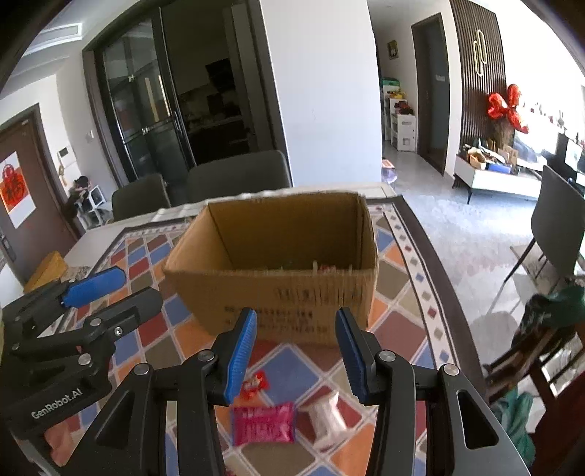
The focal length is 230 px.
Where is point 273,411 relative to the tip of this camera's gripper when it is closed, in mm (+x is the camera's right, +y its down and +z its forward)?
(-27, 148, 86)

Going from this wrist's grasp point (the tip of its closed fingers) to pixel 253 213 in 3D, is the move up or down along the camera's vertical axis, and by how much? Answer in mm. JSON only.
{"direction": "up", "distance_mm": 94}

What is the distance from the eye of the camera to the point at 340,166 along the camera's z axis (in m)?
1.341

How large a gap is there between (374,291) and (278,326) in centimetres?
12.1

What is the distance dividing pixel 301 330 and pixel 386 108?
3909mm

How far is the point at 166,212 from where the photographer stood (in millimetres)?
708

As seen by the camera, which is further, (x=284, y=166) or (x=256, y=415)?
(x=284, y=166)

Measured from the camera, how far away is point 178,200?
68.24 inches

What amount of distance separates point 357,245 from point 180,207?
0.646m

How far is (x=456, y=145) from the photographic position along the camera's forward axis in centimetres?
174.2

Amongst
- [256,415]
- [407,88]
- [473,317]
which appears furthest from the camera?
[407,88]

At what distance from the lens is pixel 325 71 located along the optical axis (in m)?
0.945

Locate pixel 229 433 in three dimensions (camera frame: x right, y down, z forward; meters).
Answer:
(-0.083, 0.223, 0.203)

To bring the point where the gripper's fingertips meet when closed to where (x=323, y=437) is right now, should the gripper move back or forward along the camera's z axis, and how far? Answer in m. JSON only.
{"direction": "forward", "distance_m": 0.050}

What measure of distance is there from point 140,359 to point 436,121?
3.491 meters

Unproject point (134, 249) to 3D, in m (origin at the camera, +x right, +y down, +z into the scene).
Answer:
(-0.495, -0.010, 0.564)

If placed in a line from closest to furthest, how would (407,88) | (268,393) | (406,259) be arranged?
1. (268,393)
2. (406,259)
3. (407,88)

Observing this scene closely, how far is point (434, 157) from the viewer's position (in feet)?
8.229

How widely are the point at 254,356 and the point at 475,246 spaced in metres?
1.779

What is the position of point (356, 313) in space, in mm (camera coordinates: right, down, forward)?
(60, 61, 214)

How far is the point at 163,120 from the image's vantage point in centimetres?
125.5

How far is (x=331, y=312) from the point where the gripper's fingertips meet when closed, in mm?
101

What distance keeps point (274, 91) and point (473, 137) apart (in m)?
2.062

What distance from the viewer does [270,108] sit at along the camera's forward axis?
1.108 meters

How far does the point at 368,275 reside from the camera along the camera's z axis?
0.585 ft

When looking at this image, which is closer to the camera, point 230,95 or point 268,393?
point 268,393
